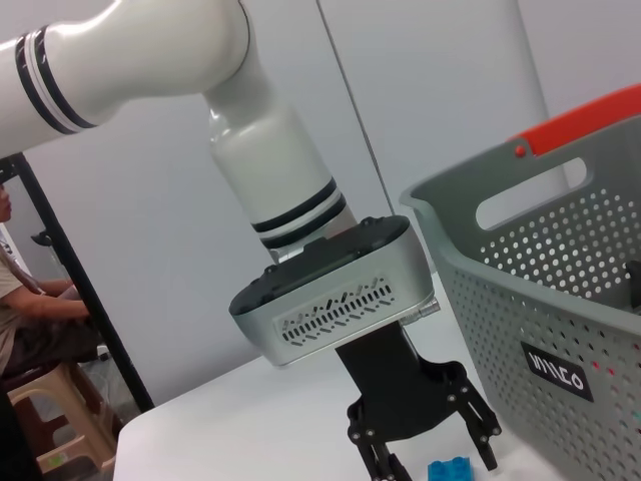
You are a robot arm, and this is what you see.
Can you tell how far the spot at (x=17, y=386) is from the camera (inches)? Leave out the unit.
87.4
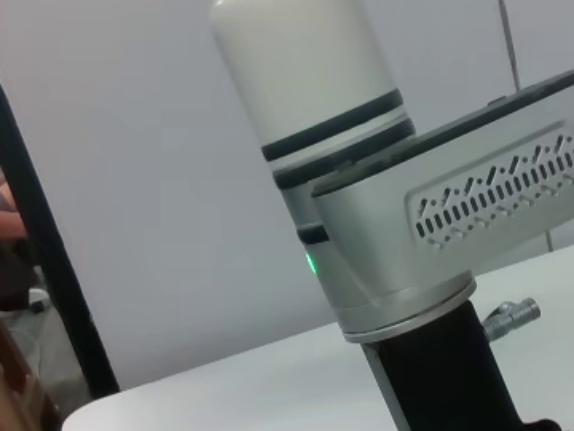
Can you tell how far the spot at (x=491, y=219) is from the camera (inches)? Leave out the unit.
13.7
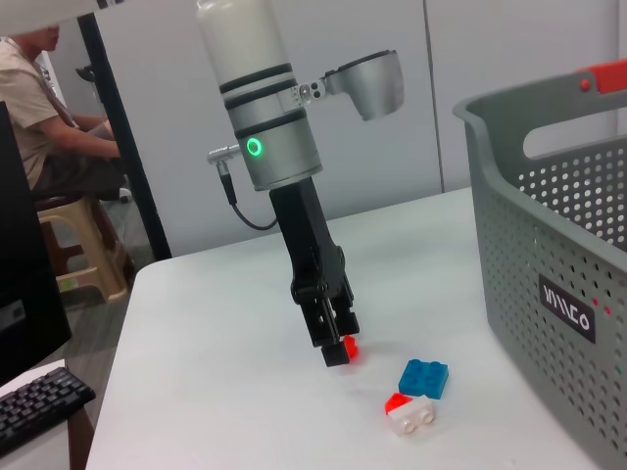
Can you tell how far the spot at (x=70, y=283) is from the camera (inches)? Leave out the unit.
94.3
